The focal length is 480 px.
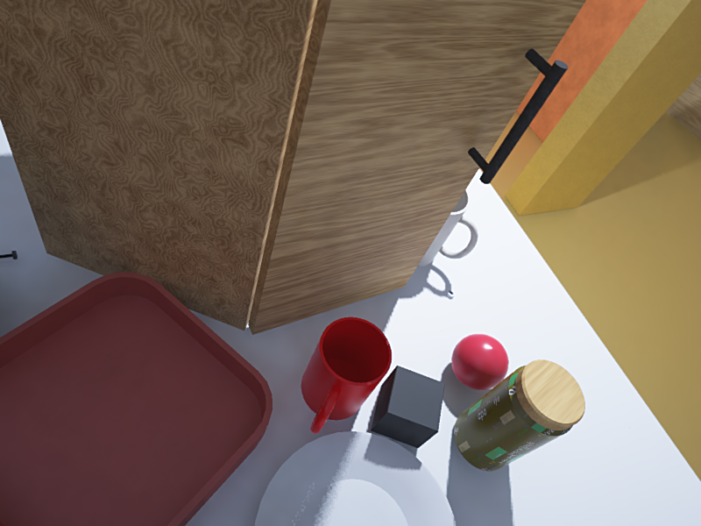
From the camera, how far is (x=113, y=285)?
0.520 meters

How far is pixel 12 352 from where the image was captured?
0.463 m

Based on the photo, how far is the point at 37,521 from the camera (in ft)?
1.315

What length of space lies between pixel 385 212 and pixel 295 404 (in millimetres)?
228

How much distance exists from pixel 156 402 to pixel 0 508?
141mm

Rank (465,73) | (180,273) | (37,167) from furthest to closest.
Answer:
(180,273)
(37,167)
(465,73)

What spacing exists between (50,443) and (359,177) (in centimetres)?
36.5

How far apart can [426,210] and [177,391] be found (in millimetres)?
317

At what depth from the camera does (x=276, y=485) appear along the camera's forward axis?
1.480 ft

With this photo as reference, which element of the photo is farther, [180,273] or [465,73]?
[180,273]

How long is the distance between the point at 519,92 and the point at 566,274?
4.909 feet

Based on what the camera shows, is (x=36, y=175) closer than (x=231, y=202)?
No

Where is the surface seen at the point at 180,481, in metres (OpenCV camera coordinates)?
(-0.157, 0.201, 0.446)

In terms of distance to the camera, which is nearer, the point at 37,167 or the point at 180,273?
the point at 37,167

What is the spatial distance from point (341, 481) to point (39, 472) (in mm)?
271

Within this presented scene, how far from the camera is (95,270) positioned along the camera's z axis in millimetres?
548

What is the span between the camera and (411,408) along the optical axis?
1.623 feet

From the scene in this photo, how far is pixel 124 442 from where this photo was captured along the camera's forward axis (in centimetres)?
45.3

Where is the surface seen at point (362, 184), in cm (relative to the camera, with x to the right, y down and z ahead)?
(1.0, -6.8, 41.7)

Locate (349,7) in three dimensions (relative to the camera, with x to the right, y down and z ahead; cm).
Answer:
(-0.1, -14.4, 27.2)

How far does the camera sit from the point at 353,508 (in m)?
0.472

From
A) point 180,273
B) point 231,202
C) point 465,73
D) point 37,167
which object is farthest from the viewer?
point 180,273

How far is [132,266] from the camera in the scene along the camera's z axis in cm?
52.0
